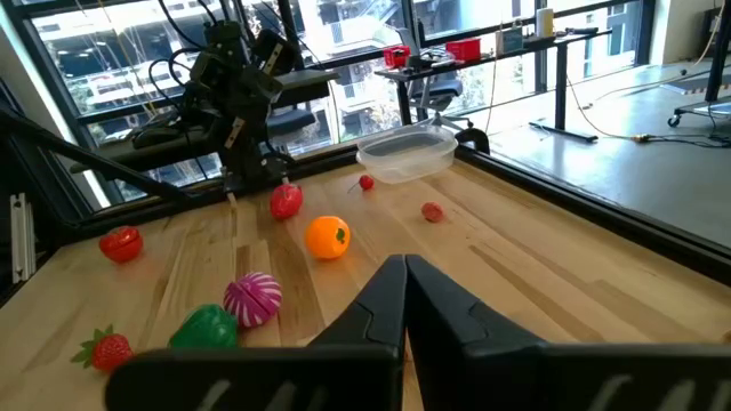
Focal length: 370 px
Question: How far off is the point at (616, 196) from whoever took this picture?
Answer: About 216.1 cm

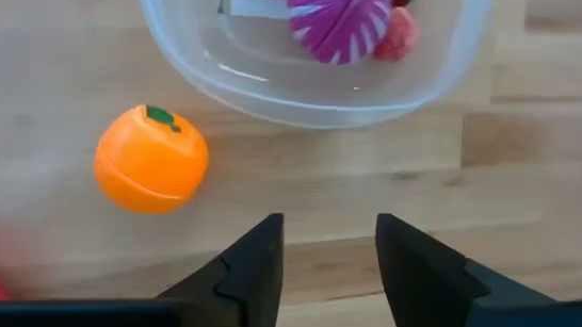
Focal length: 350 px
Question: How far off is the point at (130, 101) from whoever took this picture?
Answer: About 20.0 cm

